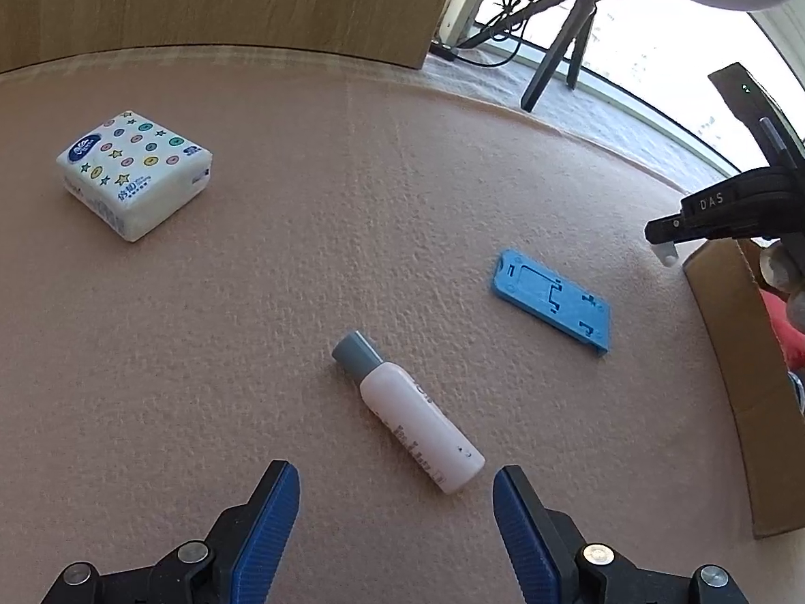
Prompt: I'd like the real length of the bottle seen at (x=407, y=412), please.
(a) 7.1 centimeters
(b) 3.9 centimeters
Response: (a) 7.1 centimeters

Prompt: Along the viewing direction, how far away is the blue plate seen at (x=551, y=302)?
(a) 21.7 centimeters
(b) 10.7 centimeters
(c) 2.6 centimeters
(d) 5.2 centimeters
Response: (a) 21.7 centimeters

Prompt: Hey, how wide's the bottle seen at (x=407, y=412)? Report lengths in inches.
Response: 0.7 inches

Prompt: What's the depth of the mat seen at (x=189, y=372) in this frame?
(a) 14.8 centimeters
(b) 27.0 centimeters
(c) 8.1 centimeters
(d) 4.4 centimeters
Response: (a) 14.8 centimeters

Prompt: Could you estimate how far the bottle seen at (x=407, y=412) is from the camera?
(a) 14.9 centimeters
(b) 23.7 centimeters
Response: (a) 14.9 centimeters

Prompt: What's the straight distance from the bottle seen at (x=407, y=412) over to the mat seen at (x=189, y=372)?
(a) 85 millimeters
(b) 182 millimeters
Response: (a) 85 millimeters

